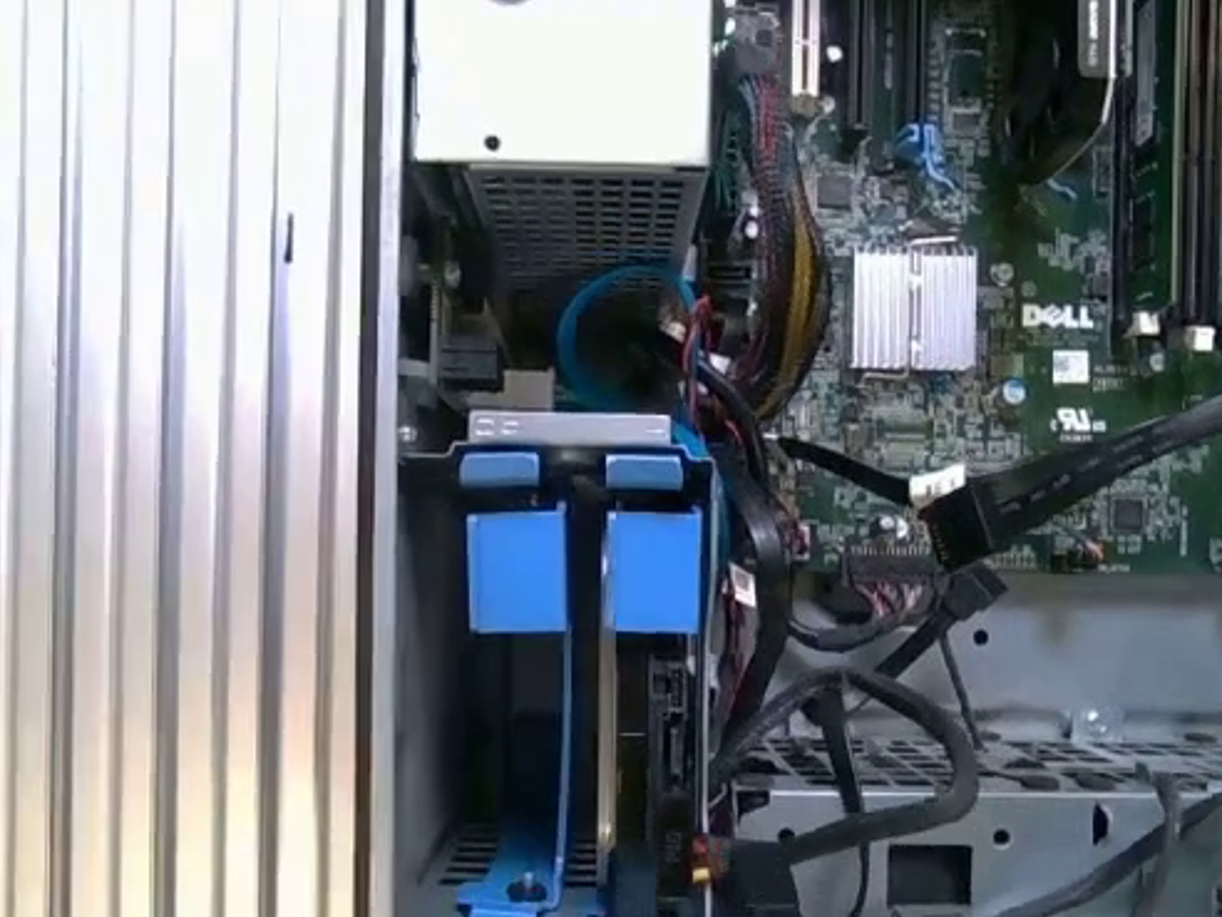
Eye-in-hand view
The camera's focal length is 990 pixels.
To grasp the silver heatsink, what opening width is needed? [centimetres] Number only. 4.2
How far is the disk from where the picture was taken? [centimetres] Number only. 21.4
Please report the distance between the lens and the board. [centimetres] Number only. 34.9
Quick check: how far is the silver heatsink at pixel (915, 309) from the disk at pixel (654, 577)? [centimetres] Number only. 18.4
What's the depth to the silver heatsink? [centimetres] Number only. 34.0
